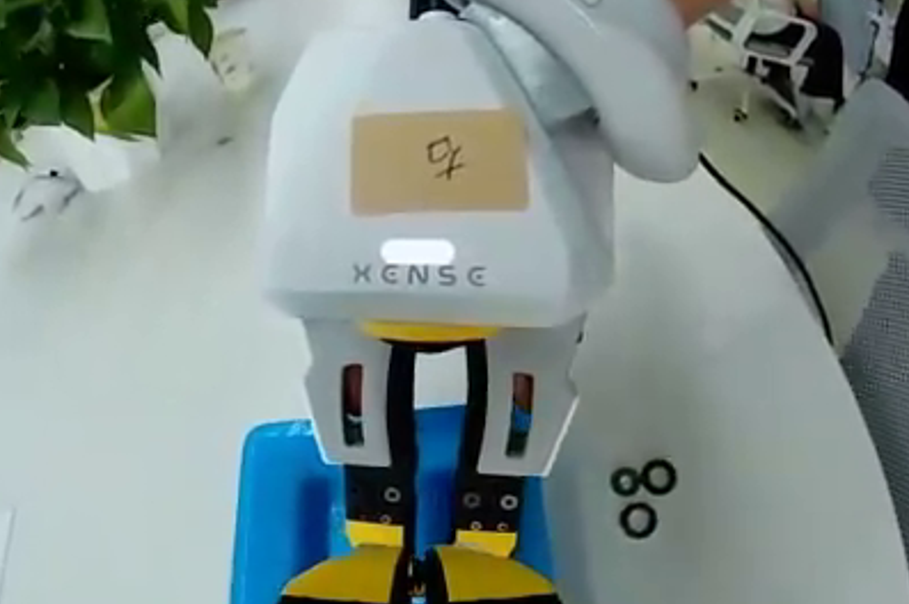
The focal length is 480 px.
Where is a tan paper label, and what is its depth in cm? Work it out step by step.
Position in the image: (454, 161)
Opposite edges: (350, 164), (524, 160)
Apparent size = √((524 - 350)² + (164 - 160)²) = 174 px
Real size ≈ 2.5 cm
Depth = focal length × real size / apparent size = 480 × 2.5 / 174 = 6.9 cm
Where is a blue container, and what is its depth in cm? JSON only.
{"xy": [291, 493], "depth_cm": 22.1}
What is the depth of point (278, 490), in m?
0.21
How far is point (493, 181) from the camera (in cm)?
6.5
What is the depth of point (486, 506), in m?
0.15
